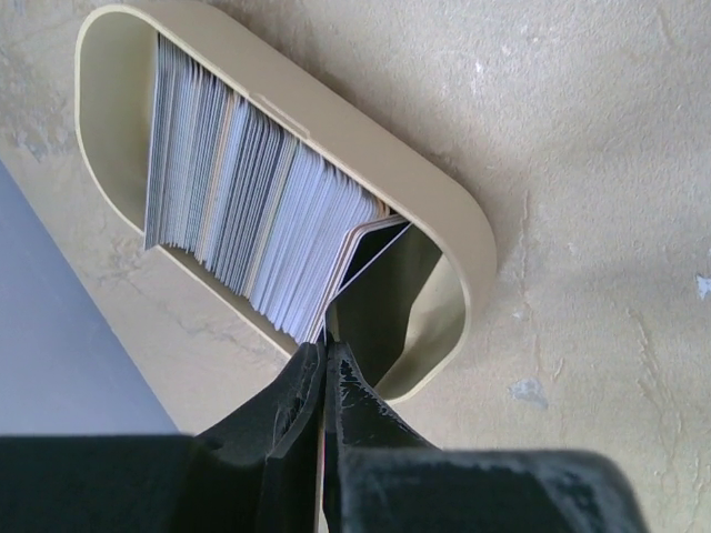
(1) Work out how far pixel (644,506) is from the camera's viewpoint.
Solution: 21.3 centimeters.
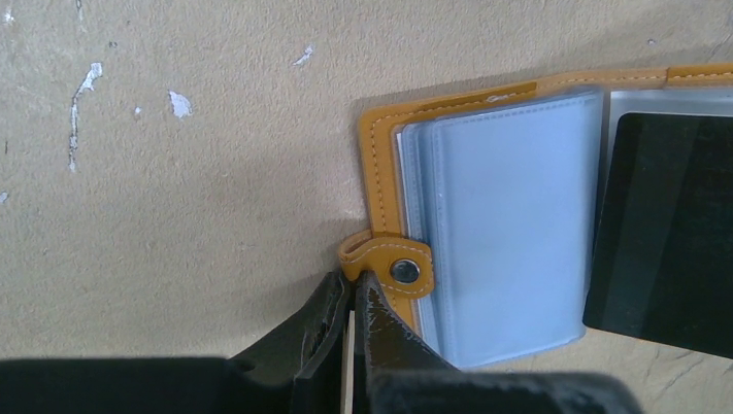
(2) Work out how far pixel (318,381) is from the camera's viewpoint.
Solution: 6.5 centimeters.
